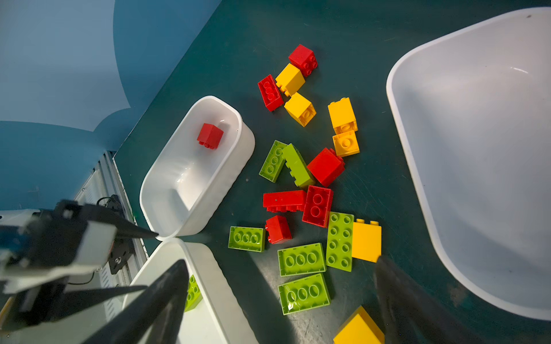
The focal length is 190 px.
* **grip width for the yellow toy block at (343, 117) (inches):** 1.2
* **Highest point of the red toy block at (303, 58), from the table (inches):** 1.4
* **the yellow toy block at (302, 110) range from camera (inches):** 12.4
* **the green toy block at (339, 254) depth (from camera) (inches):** 9.6
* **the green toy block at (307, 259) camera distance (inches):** 10.1
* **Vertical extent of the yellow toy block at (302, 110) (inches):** 1.2
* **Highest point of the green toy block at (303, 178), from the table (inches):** 1.1
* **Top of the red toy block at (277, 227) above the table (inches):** 1.3
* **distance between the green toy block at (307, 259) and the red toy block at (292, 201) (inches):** 2.9
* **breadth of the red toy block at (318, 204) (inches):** 1.3
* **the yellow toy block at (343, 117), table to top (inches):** 1.2
